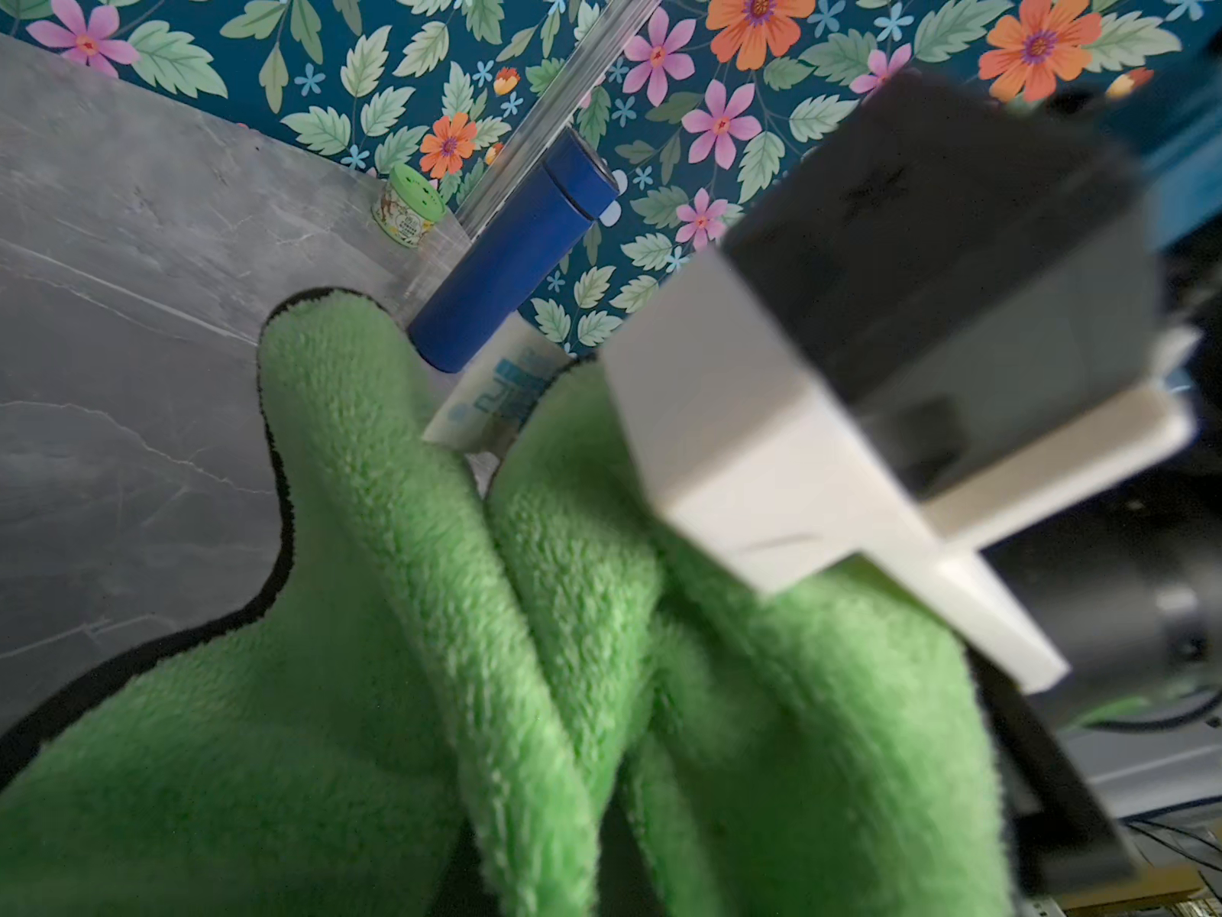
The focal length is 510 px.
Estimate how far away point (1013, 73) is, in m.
0.503
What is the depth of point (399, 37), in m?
0.521
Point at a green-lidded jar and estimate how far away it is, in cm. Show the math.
Position in the image: (408, 208)
Opposite edges: (384, 230), (427, 182)
Apparent size = √((427 − 384)² + (230 − 182)²) = 64 px
Real size ≈ 6.9 cm
Distance = focal length × real size ÷ apparent size = 510 × 6.9 ÷ 64 = 55.0 cm
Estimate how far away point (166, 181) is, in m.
0.377
